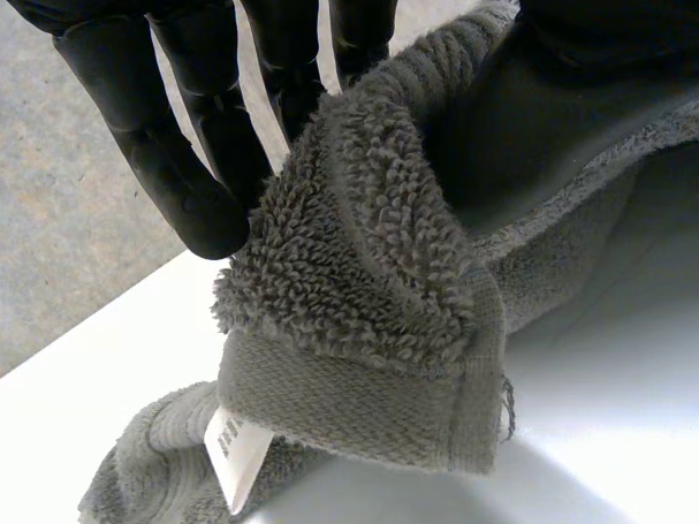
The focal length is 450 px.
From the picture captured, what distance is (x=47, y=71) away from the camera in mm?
523

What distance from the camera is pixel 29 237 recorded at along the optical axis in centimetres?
54.9

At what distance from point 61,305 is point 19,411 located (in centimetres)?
18.1

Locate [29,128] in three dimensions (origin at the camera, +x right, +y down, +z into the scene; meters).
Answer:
(-0.379, -0.158, 0.526)

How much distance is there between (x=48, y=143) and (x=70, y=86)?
0.073m

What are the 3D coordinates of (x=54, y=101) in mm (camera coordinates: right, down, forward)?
(-353, -192, 532)

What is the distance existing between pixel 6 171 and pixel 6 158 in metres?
0.015

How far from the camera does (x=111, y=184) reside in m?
0.578

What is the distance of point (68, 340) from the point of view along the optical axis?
0.556 meters

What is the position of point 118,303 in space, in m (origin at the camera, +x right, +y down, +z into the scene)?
(-0.302, 0.054, 0.583)

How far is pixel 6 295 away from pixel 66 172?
0.170 m

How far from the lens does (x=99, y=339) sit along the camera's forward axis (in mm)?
502

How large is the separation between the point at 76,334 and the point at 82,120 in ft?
0.874

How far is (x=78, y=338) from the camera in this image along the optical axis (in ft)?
1.791

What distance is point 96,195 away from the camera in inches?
22.56

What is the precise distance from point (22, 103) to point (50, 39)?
81mm

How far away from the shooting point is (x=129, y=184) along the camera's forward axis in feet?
1.929

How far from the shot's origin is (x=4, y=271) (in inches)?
21.39
